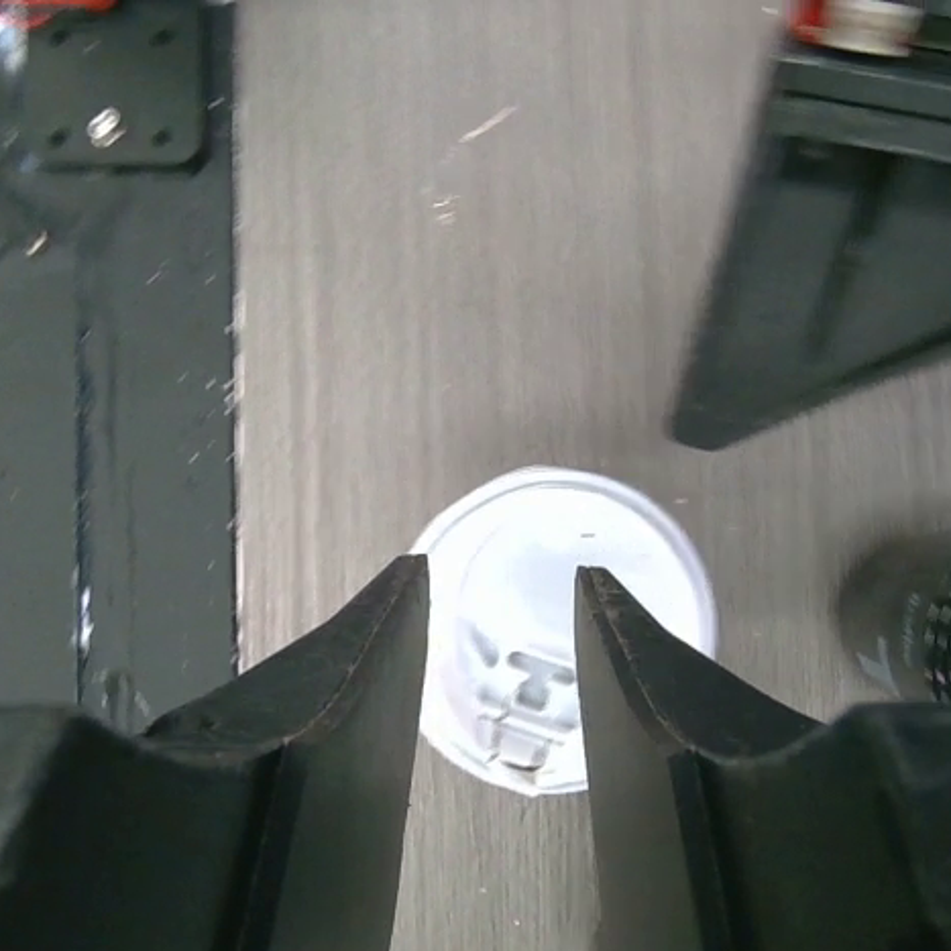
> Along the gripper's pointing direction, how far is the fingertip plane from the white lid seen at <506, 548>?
4.4 cm
